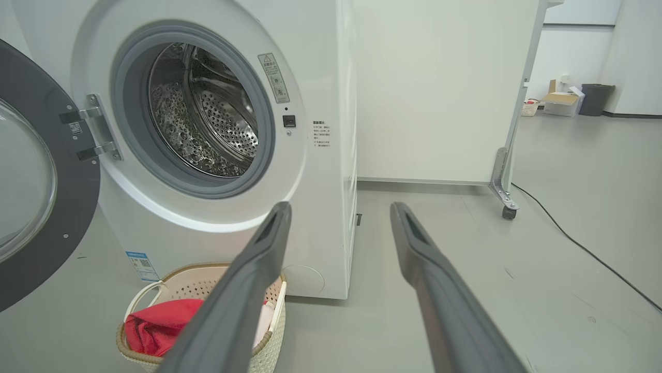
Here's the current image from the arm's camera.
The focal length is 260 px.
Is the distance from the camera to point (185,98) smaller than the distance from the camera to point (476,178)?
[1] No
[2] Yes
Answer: 2
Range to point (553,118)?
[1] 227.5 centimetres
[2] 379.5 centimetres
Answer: 1
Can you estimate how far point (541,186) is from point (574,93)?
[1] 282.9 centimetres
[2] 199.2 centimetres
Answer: 2
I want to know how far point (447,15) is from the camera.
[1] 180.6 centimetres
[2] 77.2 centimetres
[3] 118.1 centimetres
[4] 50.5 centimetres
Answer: 2
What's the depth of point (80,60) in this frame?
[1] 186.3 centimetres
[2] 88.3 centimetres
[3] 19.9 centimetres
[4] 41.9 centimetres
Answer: 4
